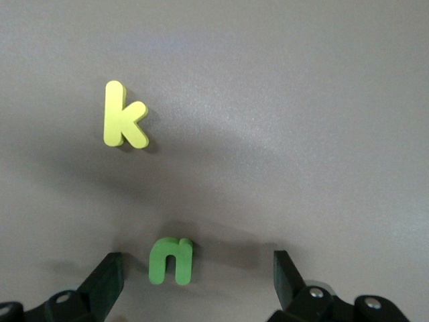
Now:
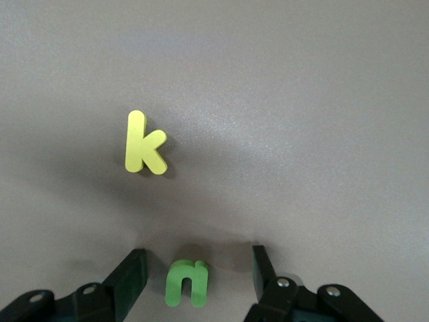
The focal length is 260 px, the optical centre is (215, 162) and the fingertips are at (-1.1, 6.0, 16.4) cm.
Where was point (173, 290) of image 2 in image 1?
[157, 267]
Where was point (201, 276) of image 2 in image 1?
[185, 253]
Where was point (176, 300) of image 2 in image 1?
[160, 277]
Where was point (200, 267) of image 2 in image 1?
[184, 245]
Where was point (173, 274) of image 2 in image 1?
[156, 251]
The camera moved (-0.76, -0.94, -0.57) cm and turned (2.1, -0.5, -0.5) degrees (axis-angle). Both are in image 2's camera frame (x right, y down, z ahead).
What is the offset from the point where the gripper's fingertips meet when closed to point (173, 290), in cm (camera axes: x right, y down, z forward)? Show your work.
Match in image 1: (157, 267)
Lens distortion: small
With the camera's turn undone = (157, 267) rotated by (-2.1, 0.5, 0.5) degrees = (158, 278)
Parallax in x = 158 − 173 = -15 px
Pixels from centre = 158 − 215 = -57 px
Depth = (focal length × move right − pixels from centre × move ahead) / parallax = (260 × (-0.76) − (-57) × (-0.57)) / (-15) = (-197.6 − 32.49) / (-15) = -230.09 / (-15) = 15.3 cm
Right of the camera = (x − centre x) × depth / focal length = (173 − 215) × 15.3 / 260 = -2.5 cm
Down from the camera = (y − centre y) × depth / focal length = (290 − 162) × 15.3 / 260 = 7.5 cm
From the fingertips = (right, down, depth) − fingertips = (-2.5, 7.5, 15.3) − (-1.1, 6.0, 16.4) = (-1.4, 1.5, -1.1) cm
Between the fingers? maybe
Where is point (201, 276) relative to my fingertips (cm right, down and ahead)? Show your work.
Match in image 1: (185, 253)
Lens distortion: small
With the camera's turn undone = (185, 253) rotated by (-2.1, 0.5, 0.5) degrees = (186, 263)
Parallax in x = 186 − 201 = -15 px
Pixels from centre = 186 − 215 = -29 px
Depth = (focal length × move right − pixels from centre × move ahead) / parallax = (260 × (-0.76) − (-29) × (-0.57)) / (-15) = (-197.6 − 16.53) / (-15) = -214.13 / (-15) = 14.3 cm
Right of the camera = (x − centre x) × depth / focal length = (201 − 215) × 14.3 / 260 = -0.8 cm
Down from the camera = (y − centre y) × depth / focal length = (276 − 162) × 14.3 / 260 = 6.3 cm
From the fingertips = (right, down, depth) − fingertips = (-0.8, 6.3, 14.3) − (-1.1, 6.0, 16.4) = (0.3, 0.3, -2.1) cm
Between the fingers? yes
